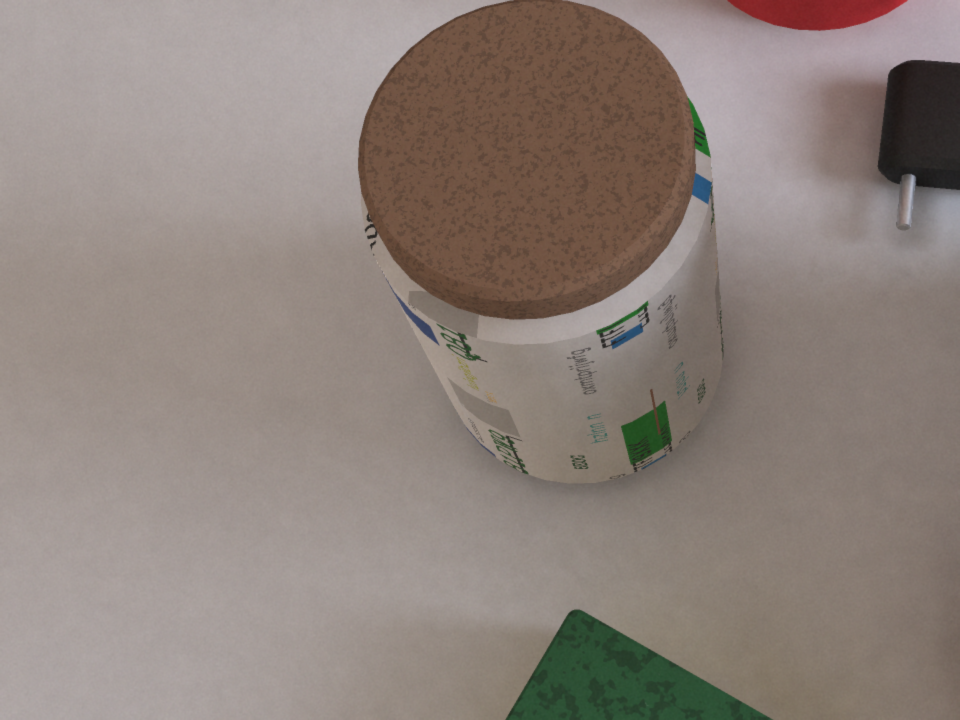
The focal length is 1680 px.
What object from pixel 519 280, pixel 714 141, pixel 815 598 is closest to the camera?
pixel 519 280

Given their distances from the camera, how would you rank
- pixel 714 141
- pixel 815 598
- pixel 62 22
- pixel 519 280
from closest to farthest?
pixel 519 280
pixel 815 598
pixel 714 141
pixel 62 22

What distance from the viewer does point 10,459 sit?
536 millimetres

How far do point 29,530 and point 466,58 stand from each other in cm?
22.6

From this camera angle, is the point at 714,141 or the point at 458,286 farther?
the point at 714,141

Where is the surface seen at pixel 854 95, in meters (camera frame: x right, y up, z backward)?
(0.119, 0.084, -0.534)

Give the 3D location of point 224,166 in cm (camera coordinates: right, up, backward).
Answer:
(-8.5, 6.5, -56.1)

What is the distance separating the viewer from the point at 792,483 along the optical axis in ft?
1.616

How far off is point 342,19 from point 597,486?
0.622 ft

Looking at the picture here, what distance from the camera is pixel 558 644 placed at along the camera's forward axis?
451mm

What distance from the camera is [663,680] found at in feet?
1.454

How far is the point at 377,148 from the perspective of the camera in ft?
1.289

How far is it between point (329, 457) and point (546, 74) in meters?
0.171

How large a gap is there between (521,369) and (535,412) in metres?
0.033

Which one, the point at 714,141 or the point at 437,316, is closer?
the point at 437,316

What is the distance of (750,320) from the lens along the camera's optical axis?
1.681ft

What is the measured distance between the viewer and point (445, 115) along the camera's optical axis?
393 millimetres

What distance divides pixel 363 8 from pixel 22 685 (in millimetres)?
249

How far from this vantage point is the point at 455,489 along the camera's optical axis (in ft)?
1.668

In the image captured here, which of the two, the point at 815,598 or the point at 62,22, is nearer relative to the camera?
the point at 815,598

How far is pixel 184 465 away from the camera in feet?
1.724

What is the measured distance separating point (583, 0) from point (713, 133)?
67 millimetres

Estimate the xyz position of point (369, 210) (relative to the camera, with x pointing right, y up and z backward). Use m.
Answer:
(-0.026, 0.035, -0.389)
